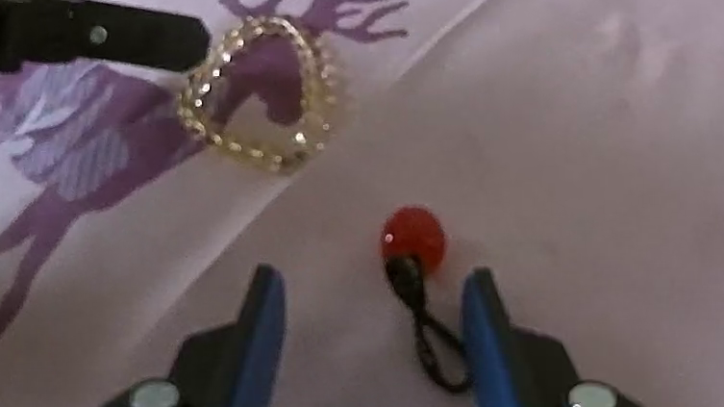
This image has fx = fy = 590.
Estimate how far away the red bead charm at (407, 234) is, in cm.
13.8
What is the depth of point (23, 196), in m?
0.179
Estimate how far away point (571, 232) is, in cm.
13.5
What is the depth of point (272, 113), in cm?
18.3
